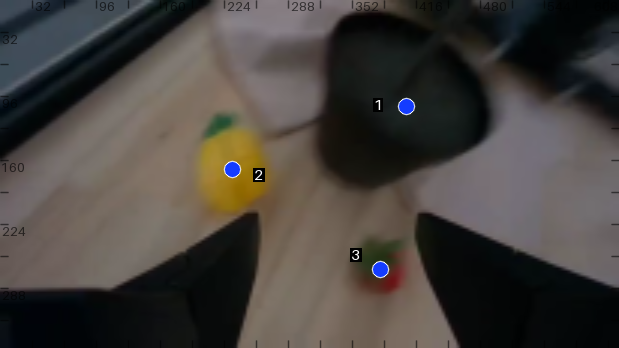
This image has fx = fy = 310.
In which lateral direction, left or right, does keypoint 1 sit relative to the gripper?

right

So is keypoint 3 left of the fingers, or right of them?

right

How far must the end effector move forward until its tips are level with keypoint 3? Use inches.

3.1 inches

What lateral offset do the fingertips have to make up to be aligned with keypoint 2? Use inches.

left by 2.3 inches

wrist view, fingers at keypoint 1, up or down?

up

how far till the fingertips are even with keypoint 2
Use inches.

3.4 inches

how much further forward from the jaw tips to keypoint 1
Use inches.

4.0 inches

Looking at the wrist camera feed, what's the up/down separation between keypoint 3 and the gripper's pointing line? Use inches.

down by 2.9 inches

